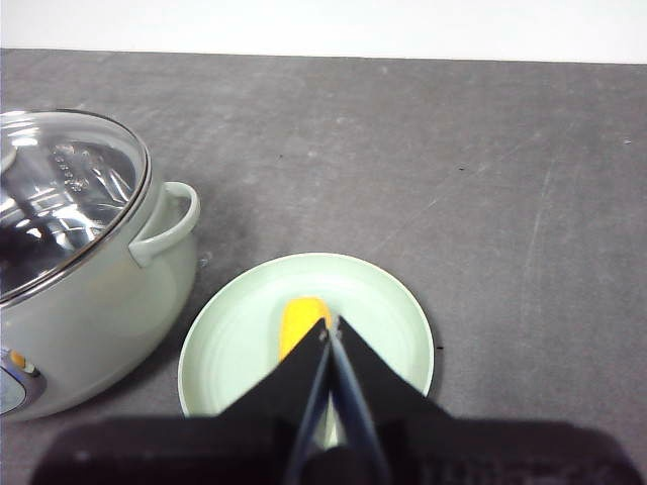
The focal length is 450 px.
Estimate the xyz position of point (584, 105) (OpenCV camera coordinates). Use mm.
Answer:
(332, -179, 602)

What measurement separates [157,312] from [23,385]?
0.096 meters

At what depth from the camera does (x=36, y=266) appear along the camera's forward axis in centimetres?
43.9

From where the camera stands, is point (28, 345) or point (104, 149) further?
point (104, 149)

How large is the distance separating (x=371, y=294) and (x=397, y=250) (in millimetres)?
70

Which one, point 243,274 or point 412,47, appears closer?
point 243,274

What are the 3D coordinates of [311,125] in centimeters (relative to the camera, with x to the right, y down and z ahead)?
(-2.7, -15.9, 62.8)

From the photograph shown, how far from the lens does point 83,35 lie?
0.859 m

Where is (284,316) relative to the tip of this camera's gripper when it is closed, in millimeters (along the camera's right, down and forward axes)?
(-38, 35, 233)

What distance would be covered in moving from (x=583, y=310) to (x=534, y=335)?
53mm

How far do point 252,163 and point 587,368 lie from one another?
0.423m

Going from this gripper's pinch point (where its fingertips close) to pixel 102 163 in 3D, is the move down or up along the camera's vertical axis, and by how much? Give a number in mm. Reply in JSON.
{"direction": "up", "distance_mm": 97}

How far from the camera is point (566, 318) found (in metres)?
0.385

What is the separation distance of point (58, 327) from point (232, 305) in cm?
14.2

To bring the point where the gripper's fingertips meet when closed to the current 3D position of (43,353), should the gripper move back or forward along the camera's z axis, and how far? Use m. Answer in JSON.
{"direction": "forward", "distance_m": 0.162}

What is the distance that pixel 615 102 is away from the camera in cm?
60.1

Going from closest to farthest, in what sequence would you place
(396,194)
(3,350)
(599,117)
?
(3,350) < (396,194) < (599,117)

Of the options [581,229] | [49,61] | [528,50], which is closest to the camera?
[581,229]

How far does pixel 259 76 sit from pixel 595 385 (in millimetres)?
632

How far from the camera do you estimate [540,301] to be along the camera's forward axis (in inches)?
15.70

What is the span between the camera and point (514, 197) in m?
0.494

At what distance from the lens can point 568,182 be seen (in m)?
0.502

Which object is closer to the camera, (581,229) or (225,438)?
(225,438)

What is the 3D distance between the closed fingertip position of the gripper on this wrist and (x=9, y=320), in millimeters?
238

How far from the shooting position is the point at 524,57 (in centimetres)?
70.2

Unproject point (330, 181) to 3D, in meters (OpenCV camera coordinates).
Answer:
(-0.002, -0.072, 0.542)

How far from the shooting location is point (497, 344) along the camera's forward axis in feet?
1.232
